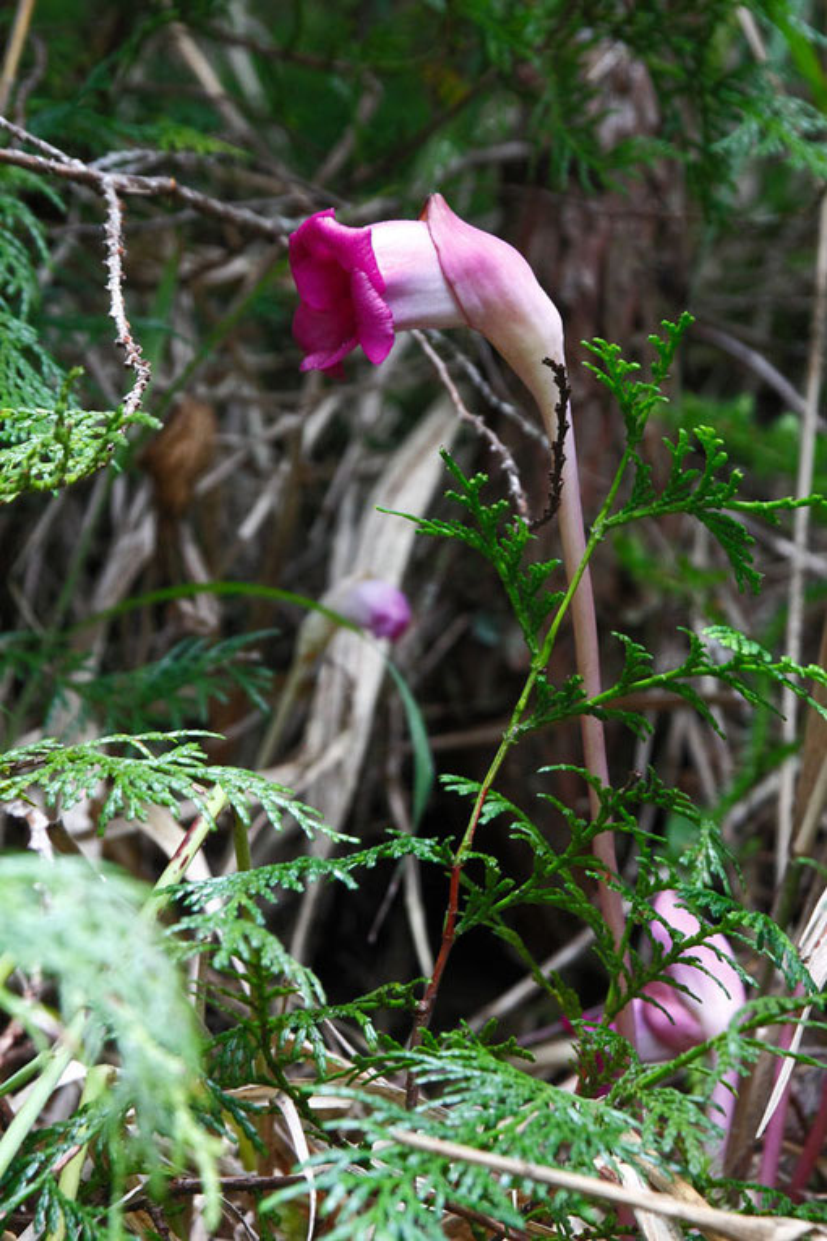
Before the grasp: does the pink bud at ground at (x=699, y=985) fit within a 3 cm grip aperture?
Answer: yes
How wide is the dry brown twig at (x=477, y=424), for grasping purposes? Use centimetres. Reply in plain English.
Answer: The dry brown twig at (x=477, y=424) is roughly 0.2 cm across.
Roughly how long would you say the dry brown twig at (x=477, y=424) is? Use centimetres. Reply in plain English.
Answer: The span of the dry brown twig at (x=477, y=424) along its longest direction is 3.8 cm.
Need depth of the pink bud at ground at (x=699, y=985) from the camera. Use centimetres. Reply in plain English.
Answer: From the lens, the pink bud at ground at (x=699, y=985) is about 30.1 cm away.
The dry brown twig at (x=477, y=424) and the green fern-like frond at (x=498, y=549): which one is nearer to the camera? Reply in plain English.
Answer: Comparing the dry brown twig at (x=477, y=424) and the green fern-like frond at (x=498, y=549), the smaller distance from the camera belongs to the green fern-like frond.
